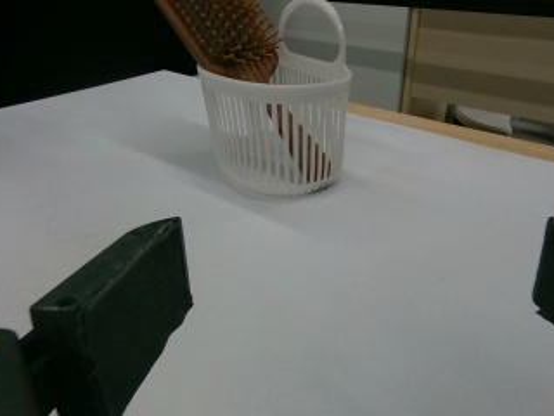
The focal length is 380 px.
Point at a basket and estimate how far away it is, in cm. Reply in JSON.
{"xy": [277, 120], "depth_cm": 27.6}
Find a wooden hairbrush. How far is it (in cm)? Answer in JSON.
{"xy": [224, 28], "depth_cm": 30.3}
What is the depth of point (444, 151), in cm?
39.6
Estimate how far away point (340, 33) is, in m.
0.292
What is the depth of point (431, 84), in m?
1.464
